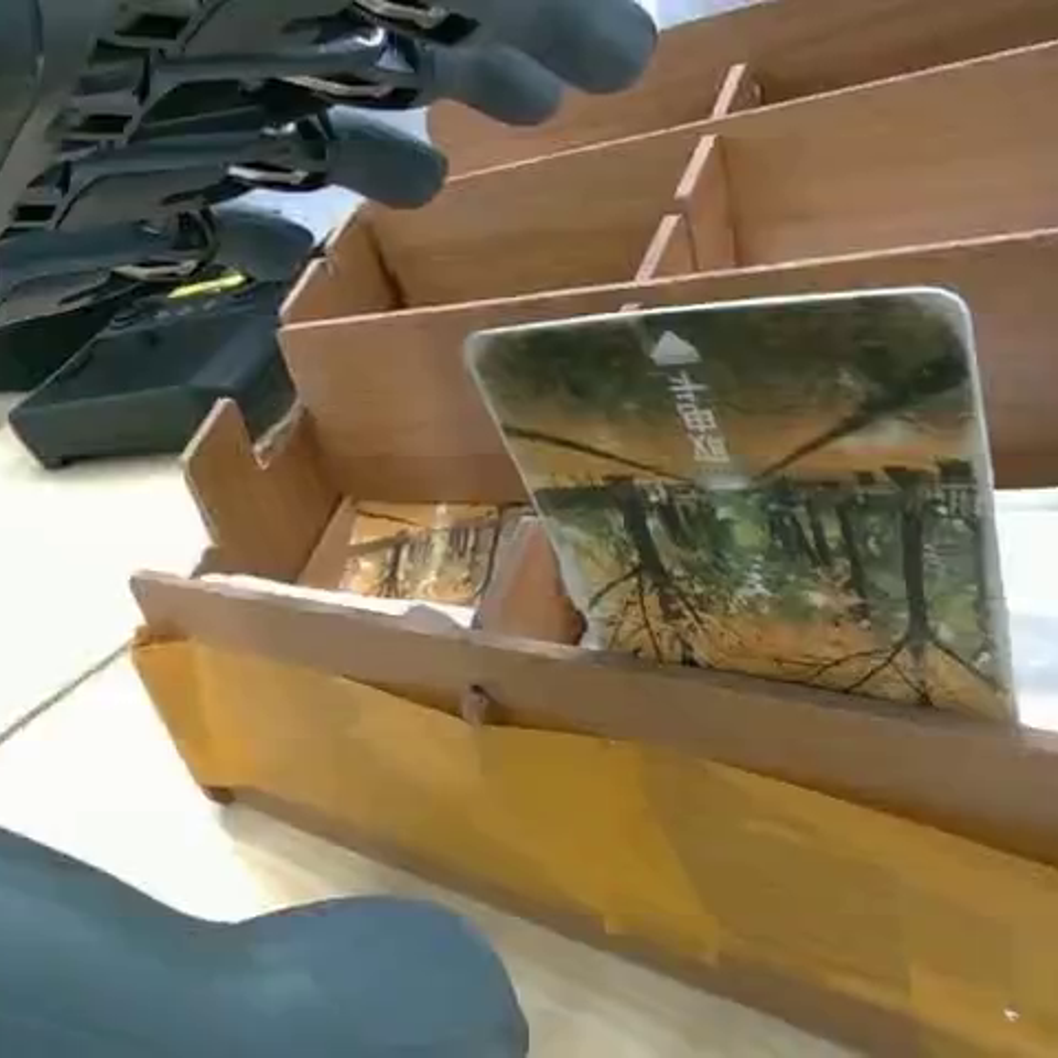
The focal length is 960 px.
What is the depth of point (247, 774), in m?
0.230
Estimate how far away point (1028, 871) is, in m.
0.112
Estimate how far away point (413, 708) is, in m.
0.172
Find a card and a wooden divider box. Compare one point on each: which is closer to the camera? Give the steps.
Card: pixel (754, 497), depth ~ 10.7 cm
Wooden divider box: pixel (715, 871), depth ~ 14.7 cm
Depths: 10.7 < 14.7
Closer to the camera: card
